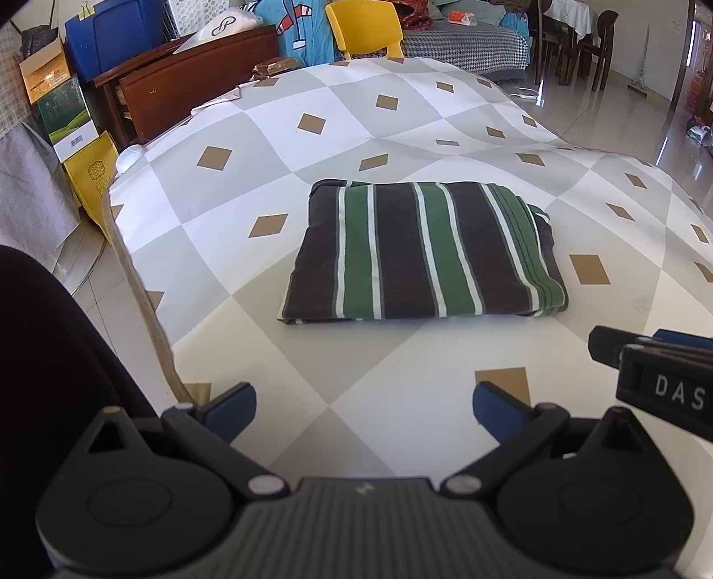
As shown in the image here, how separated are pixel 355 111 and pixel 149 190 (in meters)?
0.412

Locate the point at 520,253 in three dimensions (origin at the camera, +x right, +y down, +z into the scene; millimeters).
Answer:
(147, -34, 275)

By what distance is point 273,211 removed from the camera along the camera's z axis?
0.443 m

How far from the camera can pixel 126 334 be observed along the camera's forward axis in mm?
612

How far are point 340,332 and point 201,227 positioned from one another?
27.8 centimetres

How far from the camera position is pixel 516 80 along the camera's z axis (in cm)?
164.7

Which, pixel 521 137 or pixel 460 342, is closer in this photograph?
pixel 460 342

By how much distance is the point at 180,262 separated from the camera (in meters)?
0.385

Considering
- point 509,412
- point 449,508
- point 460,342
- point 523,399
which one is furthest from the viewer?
point 460,342

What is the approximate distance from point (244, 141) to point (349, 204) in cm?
29.3

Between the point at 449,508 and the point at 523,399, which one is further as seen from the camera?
the point at 523,399

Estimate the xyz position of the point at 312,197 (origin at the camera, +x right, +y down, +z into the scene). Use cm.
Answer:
(-4.9, -10.1, 35.6)

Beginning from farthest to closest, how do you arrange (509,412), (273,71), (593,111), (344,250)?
(593,111) > (273,71) > (344,250) > (509,412)

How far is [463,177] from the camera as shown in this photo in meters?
0.414

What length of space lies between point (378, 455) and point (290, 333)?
12.2 cm

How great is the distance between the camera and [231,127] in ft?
1.629

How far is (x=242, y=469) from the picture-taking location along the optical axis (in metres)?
0.062

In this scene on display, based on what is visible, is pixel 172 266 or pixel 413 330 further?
pixel 172 266

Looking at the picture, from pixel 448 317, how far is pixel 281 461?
17.5 centimetres

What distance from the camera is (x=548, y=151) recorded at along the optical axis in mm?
506

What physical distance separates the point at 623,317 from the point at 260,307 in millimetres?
361

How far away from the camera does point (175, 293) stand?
35.6cm

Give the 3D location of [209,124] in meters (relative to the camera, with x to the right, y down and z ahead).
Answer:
(-0.258, -0.294, 0.498)
